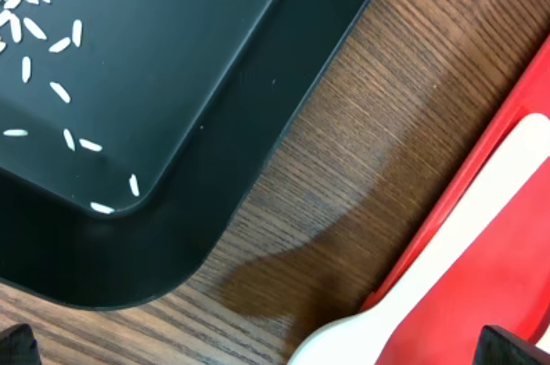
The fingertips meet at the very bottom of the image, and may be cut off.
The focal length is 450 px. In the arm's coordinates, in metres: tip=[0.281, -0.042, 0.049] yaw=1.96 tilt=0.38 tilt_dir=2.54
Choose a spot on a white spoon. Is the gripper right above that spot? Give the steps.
White spoon: pixel (331, 362)
Spot straight below the gripper: (199, 244)
Gap right in the image: about 0.038 m
Gap up in the image: about -0.036 m
Image right, in the arm's axes = (cos(yaw), sin(yaw)) = (cos(1.96), sin(1.96)) = (-0.379, 0.925)
Image up, in the arm's axes = (-sin(yaw), cos(yaw)) = (-0.925, -0.379)
Move = gap right * image right + gap up * image up = 0.038 * (-0.379, 0.925) + (-0.036) * (-0.925, -0.379) = (0.019, 0.049) m
Goal = tip + move = (0.281, -0.042) + (0.019, 0.049) = (0.300, 0.007) m
Length of the move = sqrt(0.019^2 + 0.049^2) = 0.053 m
Lined up (within 0.02 m)? 0.053 >= 0.02, so no
